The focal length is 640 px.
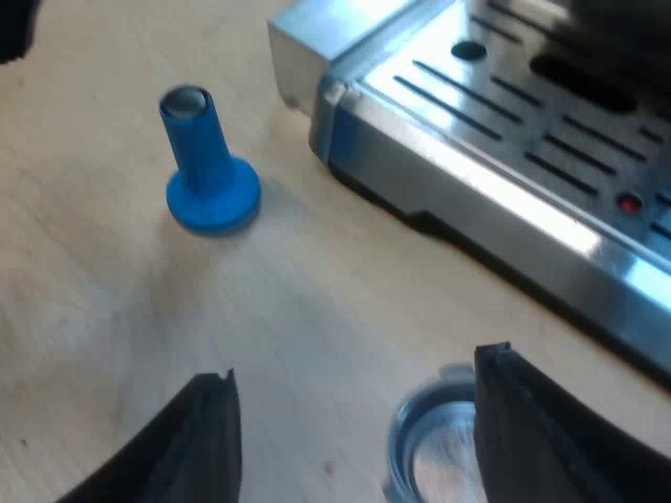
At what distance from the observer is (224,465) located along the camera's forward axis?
0.110 metres

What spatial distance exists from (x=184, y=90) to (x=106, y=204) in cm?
9.3

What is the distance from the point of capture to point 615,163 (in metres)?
0.286

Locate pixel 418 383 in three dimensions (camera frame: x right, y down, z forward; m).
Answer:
(0.033, 0.054, 0.290)

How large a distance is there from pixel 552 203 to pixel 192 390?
20.5cm

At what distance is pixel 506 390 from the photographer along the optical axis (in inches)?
4.03

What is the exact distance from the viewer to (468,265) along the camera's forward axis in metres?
0.327

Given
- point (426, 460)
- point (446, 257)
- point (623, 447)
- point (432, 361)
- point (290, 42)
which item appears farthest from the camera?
point (290, 42)

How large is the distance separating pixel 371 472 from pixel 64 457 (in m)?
0.131

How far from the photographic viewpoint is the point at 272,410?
285mm

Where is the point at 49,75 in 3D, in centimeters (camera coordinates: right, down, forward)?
(-19.4, -12.3, 42.5)

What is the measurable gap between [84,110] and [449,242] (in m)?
0.244

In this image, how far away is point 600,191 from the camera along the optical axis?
0.277 metres

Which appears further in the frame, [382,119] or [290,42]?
[290,42]

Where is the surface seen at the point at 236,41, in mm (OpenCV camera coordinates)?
(-74, -151, 440)

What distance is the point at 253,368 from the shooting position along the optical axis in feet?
0.976

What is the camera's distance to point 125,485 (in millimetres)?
76

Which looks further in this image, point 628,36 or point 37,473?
point 628,36

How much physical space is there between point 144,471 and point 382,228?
267 millimetres

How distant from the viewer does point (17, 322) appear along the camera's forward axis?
316mm

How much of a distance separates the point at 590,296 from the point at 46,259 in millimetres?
269

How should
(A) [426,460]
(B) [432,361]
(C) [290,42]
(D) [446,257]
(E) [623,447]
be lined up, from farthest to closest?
(C) [290,42], (D) [446,257], (B) [432,361], (A) [426,460], (E) [623,447]
